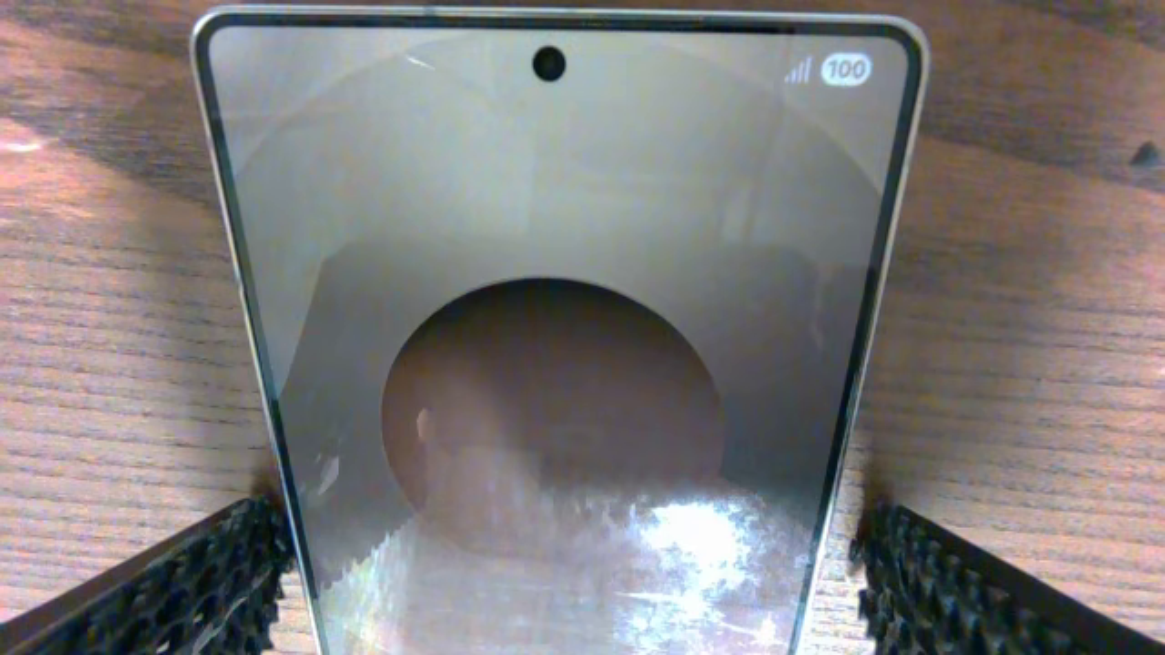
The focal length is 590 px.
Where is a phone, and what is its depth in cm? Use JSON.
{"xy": [545, 273], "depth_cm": 7.6}
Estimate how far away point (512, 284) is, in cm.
7.6
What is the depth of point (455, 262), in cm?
7.5
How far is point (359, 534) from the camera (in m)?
0.091
